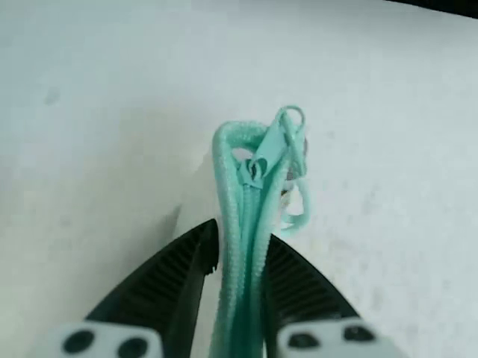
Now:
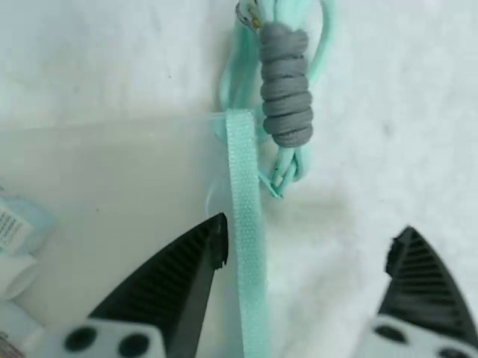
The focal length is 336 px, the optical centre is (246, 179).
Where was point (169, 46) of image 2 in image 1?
[340, 189]
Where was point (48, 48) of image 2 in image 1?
hidden
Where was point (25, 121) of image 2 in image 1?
hidden
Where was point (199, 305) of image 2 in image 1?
on the gripper
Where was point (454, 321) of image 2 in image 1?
on the gripper
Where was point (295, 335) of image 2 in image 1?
out of view
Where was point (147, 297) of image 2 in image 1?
on the gripper
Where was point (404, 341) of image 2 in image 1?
on the gripper
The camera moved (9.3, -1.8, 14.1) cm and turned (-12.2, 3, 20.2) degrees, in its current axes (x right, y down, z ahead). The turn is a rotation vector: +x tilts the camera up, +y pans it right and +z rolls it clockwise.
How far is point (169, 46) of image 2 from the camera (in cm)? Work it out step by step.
Match in image 1: (340, 189)
Lens distortion: small
Corrected for the turn = (340, 189) rotated by (12.2, -3, -20.2) degrees = (309, 88)
Parallax in x = 309 - 169 = 140 px
Pixels from centre = 309 - 246 = 63 px
Depth = (focal length * move right - pixels from centre * move ahead) / parallax = (336 * 9.3 - 63 * 14.1) / 140 = (3124.8 - 888.3) / 140 = 2236.5 / 140 = 16.0 cm
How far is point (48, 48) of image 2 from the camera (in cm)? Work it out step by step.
Match in image 1: hidden, so can't triangulate
Depth ≈ 16.9 cm
